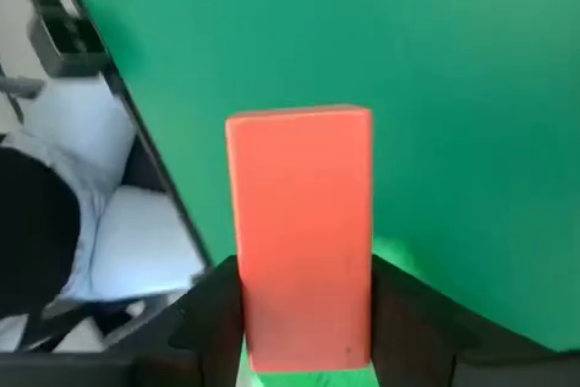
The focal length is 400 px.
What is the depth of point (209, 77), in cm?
26.5
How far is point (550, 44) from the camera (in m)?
0.16
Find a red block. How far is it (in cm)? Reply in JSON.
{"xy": [300, 236], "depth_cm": 8.6}
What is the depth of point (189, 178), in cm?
29.7
